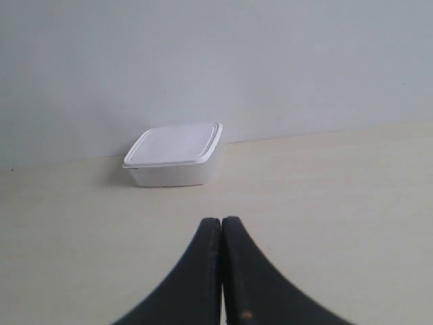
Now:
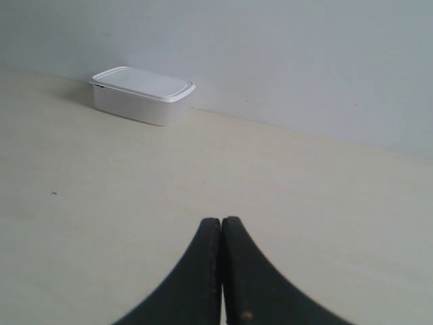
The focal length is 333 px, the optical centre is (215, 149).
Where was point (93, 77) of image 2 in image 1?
[125, 159]
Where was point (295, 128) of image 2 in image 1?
[342, 130]
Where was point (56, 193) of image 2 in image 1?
hidden
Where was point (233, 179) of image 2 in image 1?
[297, 231]
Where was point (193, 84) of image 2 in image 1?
[219, 124]
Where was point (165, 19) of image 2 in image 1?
[168, 76]
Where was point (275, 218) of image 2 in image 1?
[359, 273]
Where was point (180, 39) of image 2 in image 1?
[190, 88]
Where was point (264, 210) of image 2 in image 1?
[344, 265]
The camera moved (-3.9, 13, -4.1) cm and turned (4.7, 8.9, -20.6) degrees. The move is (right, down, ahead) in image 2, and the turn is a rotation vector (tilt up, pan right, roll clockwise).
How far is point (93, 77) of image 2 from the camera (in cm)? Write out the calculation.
Same point in image 1: (125, 159)
Lens distortion: small
Without the rotation = (125, 159) rotated by (-4.7, -8.9, 20.6) degrees = (65, 143)
Parallax in y = 143 - 77 = 66 px
Pixels from centre = 143 - 149 = -6 px
Depth = (focal length * move down - pixels from centre * move ahead) / parallax = (333 * 13 - (-6) * (-4.1)) / 66 = (4329 - 24.6) / 66 = 4304.4 / 66 = 65.2 cm
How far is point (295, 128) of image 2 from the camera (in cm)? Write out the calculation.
Same point in image 1: (342, 130)
Lens distortion: small
Without the rotation = (342, 130) rotated by (-4.7, -8.9, 20.6) degrees = (281, 192)
Parallax in y = 192 - 128 = 64 px
Pixels from centre = 192 - 149 = 43 px
Depth = (focal length * move down - pixels from centre * move ahead) / parallax = (333 * 13 - 43 * (-4.1)) / 64 = (4329 - (-176.3)) / 64 = 4505.3 / 64 = 70.4 cm
